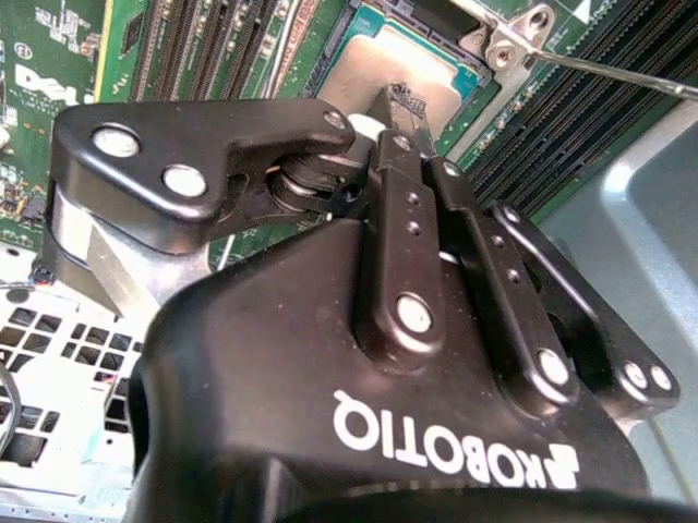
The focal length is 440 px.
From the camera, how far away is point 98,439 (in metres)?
0.181

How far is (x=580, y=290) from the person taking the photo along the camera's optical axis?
9.8 cm

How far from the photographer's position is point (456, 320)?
0.248ft

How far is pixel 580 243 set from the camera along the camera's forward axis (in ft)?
0.557

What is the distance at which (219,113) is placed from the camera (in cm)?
8.4

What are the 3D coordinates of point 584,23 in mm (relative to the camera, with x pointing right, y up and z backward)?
(73, 73, -132)

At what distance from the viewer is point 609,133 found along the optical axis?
0.513 ft

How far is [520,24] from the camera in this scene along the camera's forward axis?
0.431 feet

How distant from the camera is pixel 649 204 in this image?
15.5 centimetres

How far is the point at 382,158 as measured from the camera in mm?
100

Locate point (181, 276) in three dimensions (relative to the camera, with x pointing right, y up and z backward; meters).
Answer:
(-0.026, -0.002, -0.068)

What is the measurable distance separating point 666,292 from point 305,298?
12.9 cm

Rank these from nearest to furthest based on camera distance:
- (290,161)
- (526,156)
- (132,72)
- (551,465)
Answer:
(551,465)
(290,161)
(132,72)
(526,156)

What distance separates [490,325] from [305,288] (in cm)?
3.3

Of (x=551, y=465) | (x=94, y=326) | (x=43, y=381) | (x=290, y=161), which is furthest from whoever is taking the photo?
(x=94, y=326)

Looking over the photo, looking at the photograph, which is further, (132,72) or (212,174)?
(132,72)

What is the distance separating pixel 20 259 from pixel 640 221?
0.291 m

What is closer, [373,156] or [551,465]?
[551,465]

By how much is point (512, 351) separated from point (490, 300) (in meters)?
0.012

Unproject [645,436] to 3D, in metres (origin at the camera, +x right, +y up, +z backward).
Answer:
(0.088, -0.052, -0.126)

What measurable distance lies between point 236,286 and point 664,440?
13.1 centimetres

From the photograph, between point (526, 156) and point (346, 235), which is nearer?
point (346, 235)

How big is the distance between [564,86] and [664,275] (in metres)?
0.070
